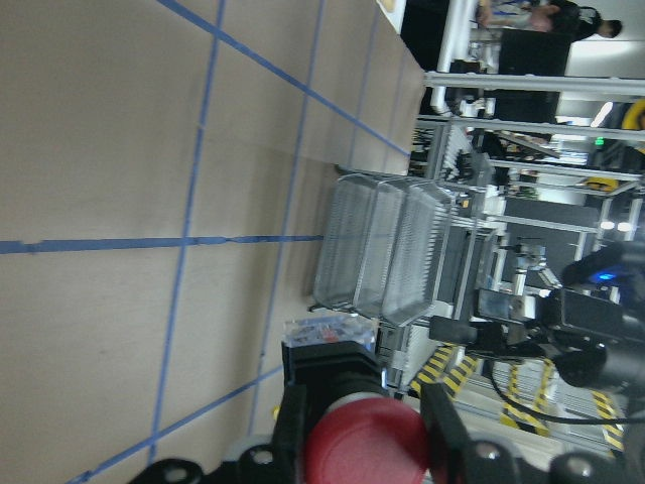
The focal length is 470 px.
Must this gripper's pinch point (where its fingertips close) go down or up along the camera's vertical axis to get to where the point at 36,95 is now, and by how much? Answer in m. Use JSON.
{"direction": "up", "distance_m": 0.171}

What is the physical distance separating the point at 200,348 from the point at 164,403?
7.9cm

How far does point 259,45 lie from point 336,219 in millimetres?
378

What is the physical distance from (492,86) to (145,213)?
1165 millimetres

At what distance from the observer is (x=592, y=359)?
0.357 m

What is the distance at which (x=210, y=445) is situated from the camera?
682 mm

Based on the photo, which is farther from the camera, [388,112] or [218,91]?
[388,112]

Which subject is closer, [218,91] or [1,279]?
[1,279]

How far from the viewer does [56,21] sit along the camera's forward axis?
0.358 meters

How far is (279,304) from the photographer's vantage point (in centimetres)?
79.6

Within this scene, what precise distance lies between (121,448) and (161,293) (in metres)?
0.173

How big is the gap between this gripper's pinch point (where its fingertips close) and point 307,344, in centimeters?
2.9

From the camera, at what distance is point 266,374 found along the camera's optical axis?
2.633 ft

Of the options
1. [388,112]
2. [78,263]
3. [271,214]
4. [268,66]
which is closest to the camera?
[78,263]

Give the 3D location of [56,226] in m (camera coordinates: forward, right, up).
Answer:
(0.391, -0.225, 0.015)

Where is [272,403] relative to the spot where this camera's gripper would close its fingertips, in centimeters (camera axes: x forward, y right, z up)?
(68.6, -10.7, -23.2)

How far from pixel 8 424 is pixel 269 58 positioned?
50.7 centimetres

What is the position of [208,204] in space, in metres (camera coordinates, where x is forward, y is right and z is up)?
(0.570, -0.143, 0.048)

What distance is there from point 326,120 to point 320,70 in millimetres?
87

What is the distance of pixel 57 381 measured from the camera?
0.421 m

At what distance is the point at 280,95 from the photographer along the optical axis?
672 mm

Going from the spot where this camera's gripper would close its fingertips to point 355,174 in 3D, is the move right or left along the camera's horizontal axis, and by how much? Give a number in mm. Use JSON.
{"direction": "right", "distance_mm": 45}

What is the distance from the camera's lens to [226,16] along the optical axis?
0.532 metres

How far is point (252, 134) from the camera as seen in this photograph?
0.628 meters

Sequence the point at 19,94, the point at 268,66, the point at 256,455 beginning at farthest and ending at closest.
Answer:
the point at 268,66
the point at 19,94
the point at 256,455

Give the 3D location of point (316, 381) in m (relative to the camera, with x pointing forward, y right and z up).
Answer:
(0.155, -0.003, -0.046)

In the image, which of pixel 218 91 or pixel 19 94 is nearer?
pixel 19 94
